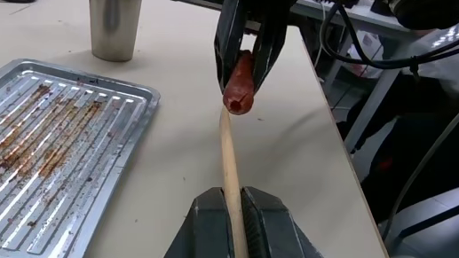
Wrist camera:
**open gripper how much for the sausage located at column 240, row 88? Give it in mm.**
13 mm

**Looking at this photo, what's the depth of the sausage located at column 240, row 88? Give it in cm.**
18.5 cm

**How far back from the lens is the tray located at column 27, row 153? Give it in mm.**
247 mm

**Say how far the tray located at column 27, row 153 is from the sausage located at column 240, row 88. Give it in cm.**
15.9 cm

